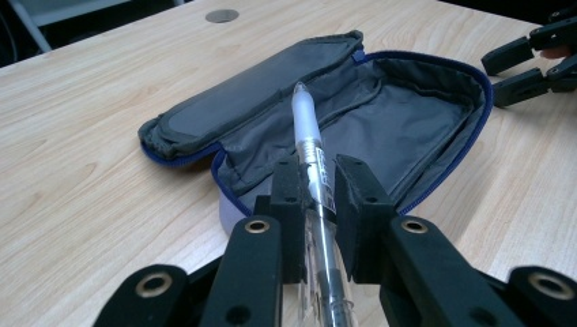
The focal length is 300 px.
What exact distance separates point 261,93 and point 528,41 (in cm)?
26.2

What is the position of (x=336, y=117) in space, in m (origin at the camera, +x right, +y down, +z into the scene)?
(0.042, -0.040, 0.256)

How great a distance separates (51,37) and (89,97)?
1806mm

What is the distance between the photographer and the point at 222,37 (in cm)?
39.2

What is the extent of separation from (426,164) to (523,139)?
11.5 centimetres

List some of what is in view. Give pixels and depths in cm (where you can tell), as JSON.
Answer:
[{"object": "clear pen", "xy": [309, 146]}, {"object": "pencil case", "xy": [381, 123], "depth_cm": 25.2}]

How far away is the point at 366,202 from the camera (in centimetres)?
7.6

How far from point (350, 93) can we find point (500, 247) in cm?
16.7

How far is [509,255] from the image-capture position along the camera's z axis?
0.596 feet

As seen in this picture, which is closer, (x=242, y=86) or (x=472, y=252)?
(x=472, y=252)

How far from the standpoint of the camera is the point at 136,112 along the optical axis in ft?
0.95

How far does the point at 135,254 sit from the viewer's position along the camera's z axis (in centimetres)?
18.9

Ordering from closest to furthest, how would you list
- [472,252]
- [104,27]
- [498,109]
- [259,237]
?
1. [259,237]
2. [472,252]
3. [498,109]
4. [104,27]

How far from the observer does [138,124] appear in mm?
276

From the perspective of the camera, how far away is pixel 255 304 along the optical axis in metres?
0.05

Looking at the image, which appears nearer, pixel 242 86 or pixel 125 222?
pixel 125 222

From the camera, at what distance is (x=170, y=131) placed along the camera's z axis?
0.24 m

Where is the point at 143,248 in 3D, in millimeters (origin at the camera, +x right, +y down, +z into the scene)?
(-94, 55, 191)
